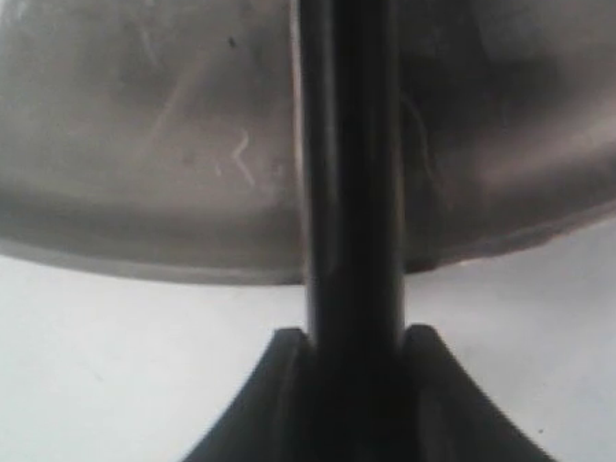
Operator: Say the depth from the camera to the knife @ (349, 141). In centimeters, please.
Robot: 10 centimeters
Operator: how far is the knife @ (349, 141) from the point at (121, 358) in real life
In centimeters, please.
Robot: 9 centimeters
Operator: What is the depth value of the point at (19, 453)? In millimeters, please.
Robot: 183 millimeters
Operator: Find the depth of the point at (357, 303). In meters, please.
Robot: 0.10 meters
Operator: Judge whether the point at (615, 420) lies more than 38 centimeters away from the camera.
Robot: No
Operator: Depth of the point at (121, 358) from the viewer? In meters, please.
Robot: 0.16 meters
